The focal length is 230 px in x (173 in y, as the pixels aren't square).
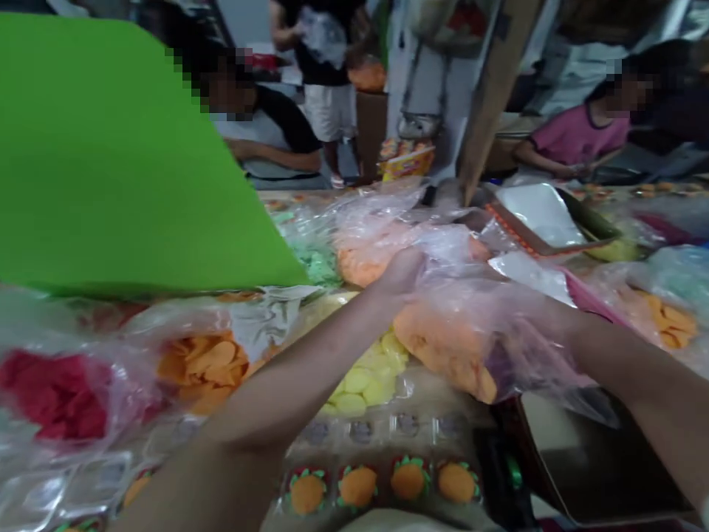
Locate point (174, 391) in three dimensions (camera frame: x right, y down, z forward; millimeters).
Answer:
(-341, 323, 520)

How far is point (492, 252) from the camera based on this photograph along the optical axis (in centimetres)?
62.7

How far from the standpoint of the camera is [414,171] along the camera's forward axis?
721mm

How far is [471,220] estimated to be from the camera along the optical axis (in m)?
0.717

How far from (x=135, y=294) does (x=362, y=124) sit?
4.938ft

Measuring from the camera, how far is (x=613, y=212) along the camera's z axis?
779 millimetres

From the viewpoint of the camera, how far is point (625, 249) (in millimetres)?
660

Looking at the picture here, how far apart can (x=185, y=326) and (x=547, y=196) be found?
3.082 ft

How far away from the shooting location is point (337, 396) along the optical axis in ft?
1.614

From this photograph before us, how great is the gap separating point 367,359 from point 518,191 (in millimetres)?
687

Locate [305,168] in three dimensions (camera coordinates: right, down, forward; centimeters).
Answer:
(-18.5, -51.4, 96.5)

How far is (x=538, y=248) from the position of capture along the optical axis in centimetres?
48.3

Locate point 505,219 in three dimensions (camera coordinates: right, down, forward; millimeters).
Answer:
(406, -165, 563)

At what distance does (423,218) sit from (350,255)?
244mm

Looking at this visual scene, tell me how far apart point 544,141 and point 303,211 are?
1.173 metres

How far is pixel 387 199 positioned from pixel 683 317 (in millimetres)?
908

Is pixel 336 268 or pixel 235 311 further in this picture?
pixel 336 268

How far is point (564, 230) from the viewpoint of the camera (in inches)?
20.54

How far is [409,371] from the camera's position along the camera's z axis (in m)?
0.524
